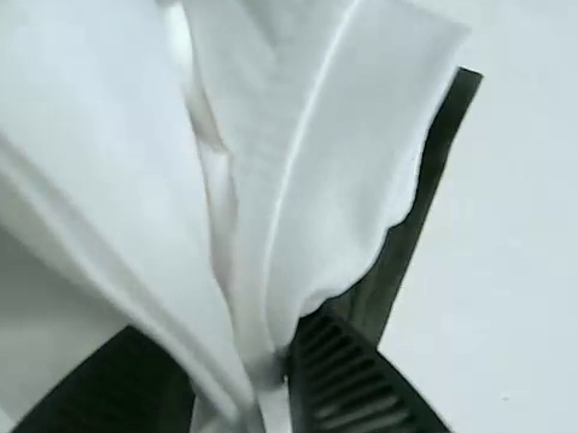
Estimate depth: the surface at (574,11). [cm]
Roughly 35.3 centimeters.
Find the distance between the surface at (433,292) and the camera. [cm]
Close to 31.4 centimeters.
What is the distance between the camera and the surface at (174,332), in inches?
About 4.4 inches.
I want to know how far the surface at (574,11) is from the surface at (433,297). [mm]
About 202 millimeters apart.
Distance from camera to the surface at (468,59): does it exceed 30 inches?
no
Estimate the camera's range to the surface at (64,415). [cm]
Around 8.5 centimeters.
